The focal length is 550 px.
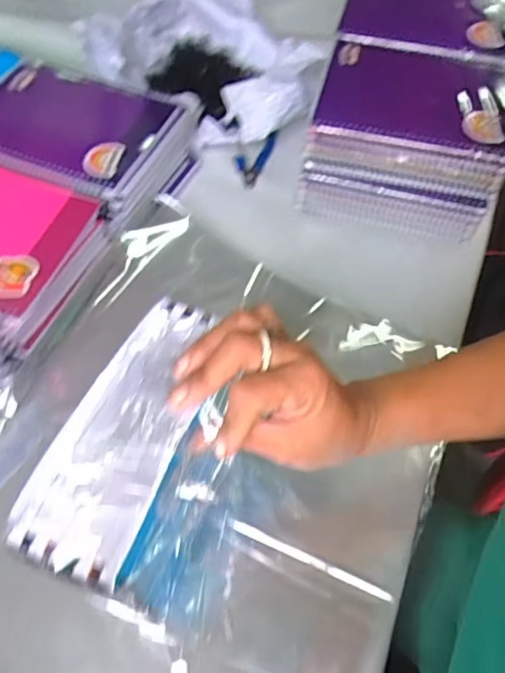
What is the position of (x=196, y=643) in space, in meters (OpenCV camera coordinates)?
(-0.042, 0.227, 0.404)

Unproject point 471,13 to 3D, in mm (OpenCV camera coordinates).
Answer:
(292, -430, 739)

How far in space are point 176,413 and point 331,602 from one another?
0.784ft

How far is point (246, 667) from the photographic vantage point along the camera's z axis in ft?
1.31

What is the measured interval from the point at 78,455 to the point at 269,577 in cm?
22.2

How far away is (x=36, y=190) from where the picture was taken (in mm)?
541

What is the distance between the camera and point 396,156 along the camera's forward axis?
21.57 inches

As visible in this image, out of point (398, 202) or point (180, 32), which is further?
point (180, 32)

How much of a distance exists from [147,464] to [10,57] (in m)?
0.59

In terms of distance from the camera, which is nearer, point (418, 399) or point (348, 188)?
point (418, 399)

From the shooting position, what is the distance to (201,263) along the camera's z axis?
0.57m

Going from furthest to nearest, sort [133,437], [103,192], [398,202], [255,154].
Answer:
[255,154] > [398,202] > [103,192] > [133,437]

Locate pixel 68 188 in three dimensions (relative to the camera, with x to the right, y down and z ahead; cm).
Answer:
(-17.8, -14.2, 53.9)

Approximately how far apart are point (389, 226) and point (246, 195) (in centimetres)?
17.2

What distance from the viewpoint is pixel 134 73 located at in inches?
27.74

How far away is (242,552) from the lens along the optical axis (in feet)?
1.43

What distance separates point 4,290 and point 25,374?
0.09 m

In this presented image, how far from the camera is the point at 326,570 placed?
43.5cm

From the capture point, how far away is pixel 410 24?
741 mm

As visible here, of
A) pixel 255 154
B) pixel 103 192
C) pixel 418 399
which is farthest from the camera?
pixel 255 154

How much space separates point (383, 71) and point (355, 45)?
0.143 feet

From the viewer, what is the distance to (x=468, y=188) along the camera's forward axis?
0.55 meters

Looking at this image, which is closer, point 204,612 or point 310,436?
point 310,436
